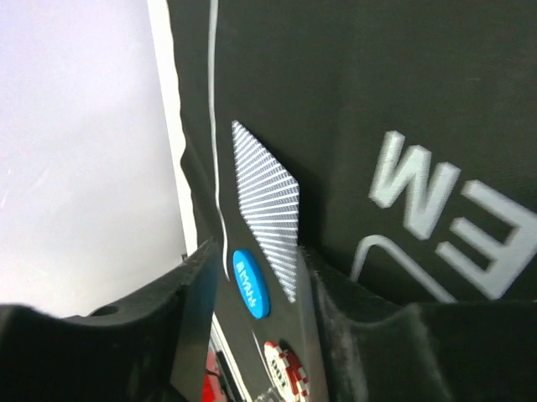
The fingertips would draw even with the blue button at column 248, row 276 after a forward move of 2.4cm.
